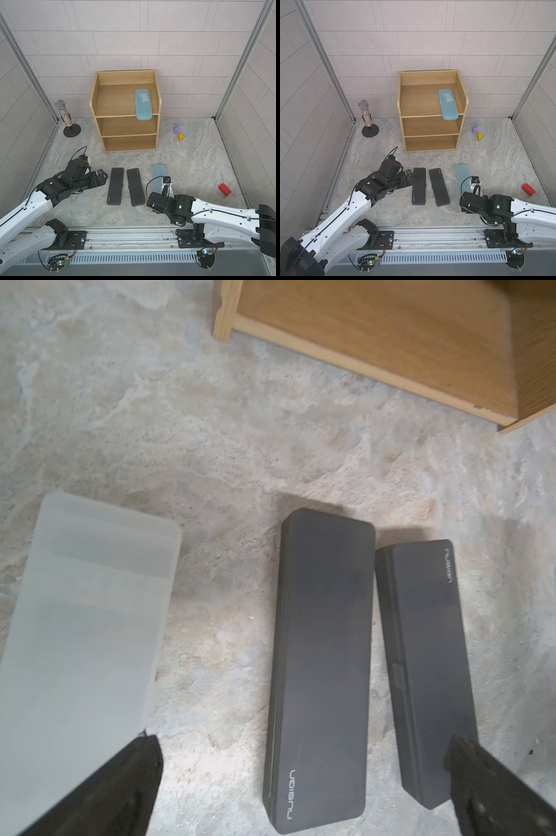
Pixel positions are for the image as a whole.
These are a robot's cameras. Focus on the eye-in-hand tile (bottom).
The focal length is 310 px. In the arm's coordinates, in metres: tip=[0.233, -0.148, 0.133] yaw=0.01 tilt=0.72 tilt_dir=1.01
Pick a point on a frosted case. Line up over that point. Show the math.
Frosted case: pixel (79, 655)
Going straight down, the gripper lands at: (229, 670)
Offset right in the picture ≈ -0.079 m
Offset up in the picture ≈ 0.016 m
Picture right, in the arm's axes = (cos(yaw), sin(yaw)) = (cos(0.01), sin(0.01)) = (1.000, 0.010)
Picture up, in the arm's axes = (-sin(yaw), cos(yaw)) = (-0.010, 1.000)
Move = offset right · picture right + offset up · picture up = -0.079 · (1.000, 0.010) + 0.016 · (-0.010, 1.000) = (-0.079, 0.015) m
New position = tip + move = (0.233, -0.148) + (-0.079, 0.015) = (0.154, -0.133) m
Distance to move = √((-0.079)² + 0.015²) = 0.080 m
Lined up to begin with (within 0.02 m)? 0.080 ≥ 0.02, so no
